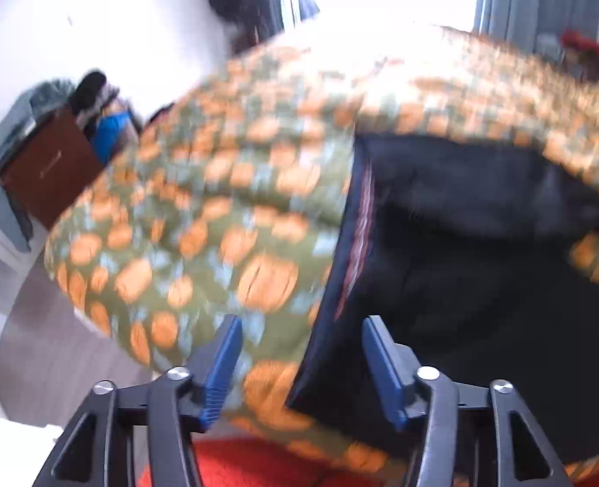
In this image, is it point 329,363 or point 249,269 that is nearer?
point 329,363

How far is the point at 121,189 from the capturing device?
0.358 meters

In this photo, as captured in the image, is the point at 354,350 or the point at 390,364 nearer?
the point at 390,364

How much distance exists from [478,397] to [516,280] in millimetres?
187

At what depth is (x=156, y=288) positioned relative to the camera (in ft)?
0.745

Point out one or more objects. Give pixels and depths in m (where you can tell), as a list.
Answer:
- green blanket (216,206): 0.294 m
- brown cabinet (47,164)
- red rug (252,481)

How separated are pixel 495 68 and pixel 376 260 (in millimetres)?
967

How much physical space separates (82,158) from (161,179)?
0.921 m

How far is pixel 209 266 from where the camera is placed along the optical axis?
0.779 ft

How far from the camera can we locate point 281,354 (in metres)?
0.181

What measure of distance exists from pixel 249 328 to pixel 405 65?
694 mm

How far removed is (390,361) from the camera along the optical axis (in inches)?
3.23

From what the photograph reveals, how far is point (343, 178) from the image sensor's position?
0.302 m

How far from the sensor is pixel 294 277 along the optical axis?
0.222 m

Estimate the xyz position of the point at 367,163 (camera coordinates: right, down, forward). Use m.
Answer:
(0.082, -0.097, 0.309)

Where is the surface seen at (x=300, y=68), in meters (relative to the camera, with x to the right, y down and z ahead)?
(0.003, -0.404, 0.527)

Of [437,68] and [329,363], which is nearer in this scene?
[329,363]

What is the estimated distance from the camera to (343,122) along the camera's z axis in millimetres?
390
